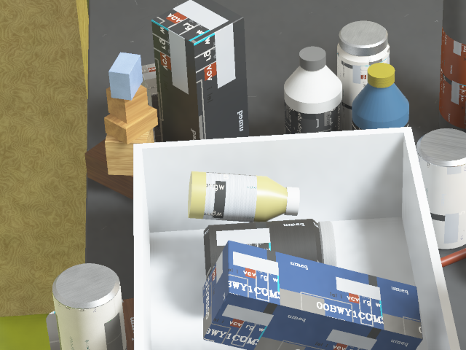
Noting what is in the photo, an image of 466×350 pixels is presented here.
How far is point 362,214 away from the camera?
1.91m

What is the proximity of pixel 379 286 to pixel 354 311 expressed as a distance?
0.05m

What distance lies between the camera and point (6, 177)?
9.562 ft

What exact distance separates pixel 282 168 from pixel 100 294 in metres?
0.31

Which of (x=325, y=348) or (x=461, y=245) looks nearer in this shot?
(x=325, y=348)

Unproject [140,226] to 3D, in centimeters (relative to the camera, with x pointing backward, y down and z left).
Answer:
(-173.9, 5.2, 9.3)

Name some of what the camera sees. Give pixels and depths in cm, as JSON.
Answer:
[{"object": "block", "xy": [125, 76], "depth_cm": 186.8}]

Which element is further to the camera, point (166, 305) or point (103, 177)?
point (103, 177)

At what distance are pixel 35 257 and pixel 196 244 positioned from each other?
1.17 meters

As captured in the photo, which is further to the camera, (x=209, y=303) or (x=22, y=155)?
(x=22, y=155)

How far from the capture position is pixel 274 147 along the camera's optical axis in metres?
1.85

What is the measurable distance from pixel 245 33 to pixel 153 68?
0.734ft

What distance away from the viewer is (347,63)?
6.395 ft

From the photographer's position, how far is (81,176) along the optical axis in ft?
9.59

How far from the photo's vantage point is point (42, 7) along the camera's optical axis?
271.5 cm

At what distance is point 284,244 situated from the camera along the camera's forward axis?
1.76 metres

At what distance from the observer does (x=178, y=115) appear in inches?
76.74

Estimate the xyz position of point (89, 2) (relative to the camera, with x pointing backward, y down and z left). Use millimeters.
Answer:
(-2312, -232, 193)
